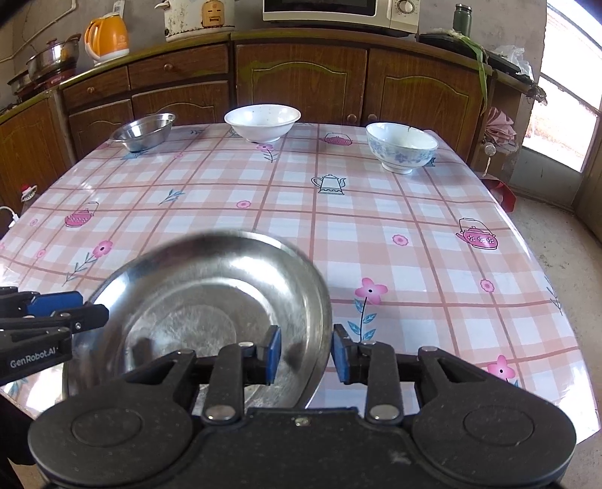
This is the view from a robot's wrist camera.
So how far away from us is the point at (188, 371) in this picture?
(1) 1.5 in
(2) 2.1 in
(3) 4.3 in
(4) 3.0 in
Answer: (4) 3.0 in
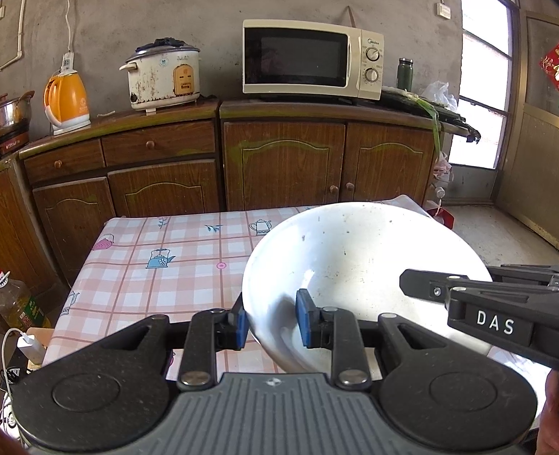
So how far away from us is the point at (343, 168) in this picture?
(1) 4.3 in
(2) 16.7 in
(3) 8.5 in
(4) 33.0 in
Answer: (4) 33.0 in
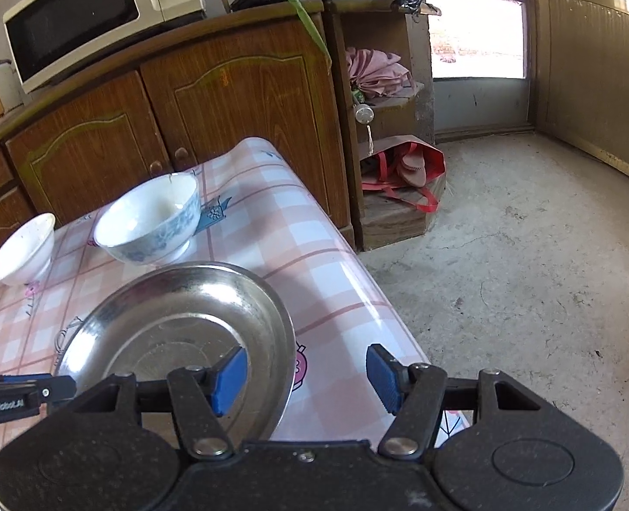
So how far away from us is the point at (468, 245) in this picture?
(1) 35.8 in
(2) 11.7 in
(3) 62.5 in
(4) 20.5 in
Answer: (1) 35.8 in
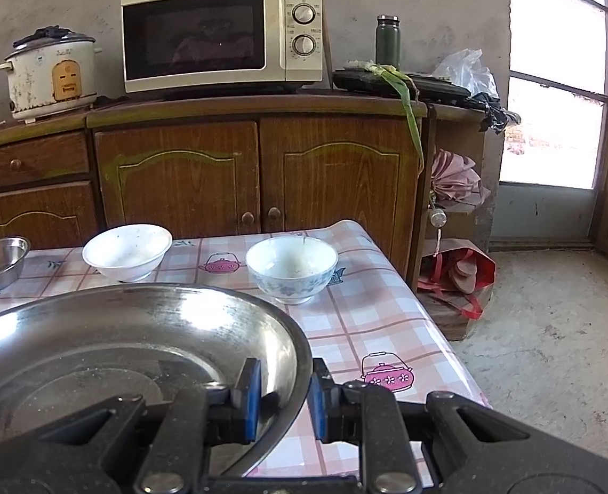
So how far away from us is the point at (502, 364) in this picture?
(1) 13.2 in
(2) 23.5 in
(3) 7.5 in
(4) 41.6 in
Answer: (4) 41.6 in
